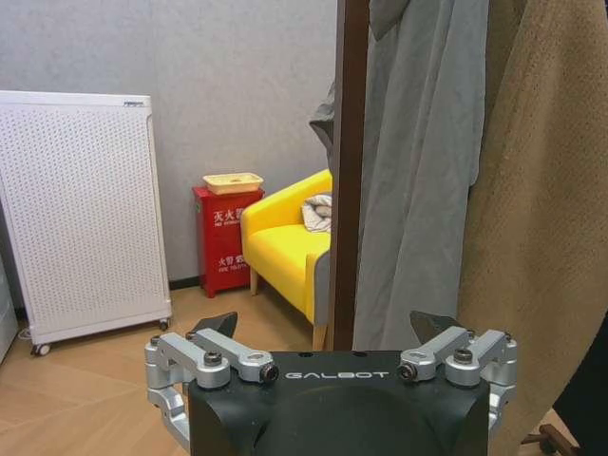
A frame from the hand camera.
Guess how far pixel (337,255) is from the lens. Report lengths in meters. Roughly 0.801 meters from the viewpoint.
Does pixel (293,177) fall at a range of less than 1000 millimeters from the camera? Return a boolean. false
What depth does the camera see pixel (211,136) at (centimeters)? 187.8 centimeters from the camera.
